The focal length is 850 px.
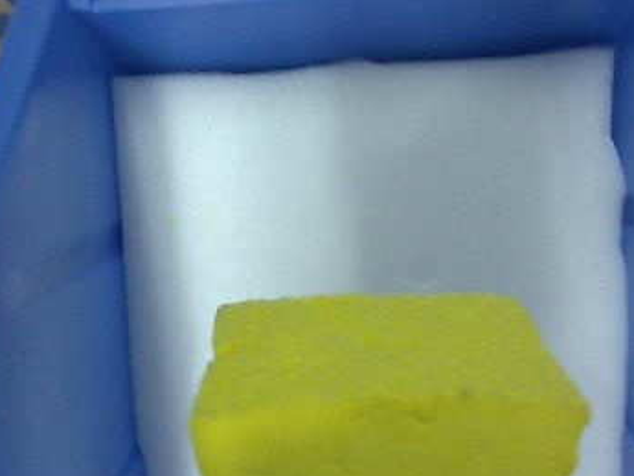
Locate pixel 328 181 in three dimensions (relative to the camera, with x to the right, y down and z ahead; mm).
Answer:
(4, -20, 292)

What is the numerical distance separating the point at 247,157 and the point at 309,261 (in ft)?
0.139

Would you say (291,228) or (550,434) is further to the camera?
(291,228)

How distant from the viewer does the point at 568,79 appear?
11.14 inches

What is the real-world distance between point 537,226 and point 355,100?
0.247 ft

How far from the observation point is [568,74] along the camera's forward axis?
283mm

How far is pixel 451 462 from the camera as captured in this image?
0.454ft

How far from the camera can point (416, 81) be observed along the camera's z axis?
0.940 feet

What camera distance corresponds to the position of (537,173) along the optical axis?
0.943ft

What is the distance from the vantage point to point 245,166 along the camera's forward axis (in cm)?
29.3

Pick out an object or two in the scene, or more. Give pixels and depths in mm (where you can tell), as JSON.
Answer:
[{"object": "yellow block", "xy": [388, 442], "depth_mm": 140}, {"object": "bin", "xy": [32, 285]}]

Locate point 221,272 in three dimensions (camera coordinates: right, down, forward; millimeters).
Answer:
(-33, 12, 298)

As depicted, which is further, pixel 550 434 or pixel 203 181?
pixel 203 181

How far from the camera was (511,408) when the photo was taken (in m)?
0.136

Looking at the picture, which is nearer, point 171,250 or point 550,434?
point 550,434

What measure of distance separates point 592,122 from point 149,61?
0.152m

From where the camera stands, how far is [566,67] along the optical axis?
282mm

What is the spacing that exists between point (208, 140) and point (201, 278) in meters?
0.048
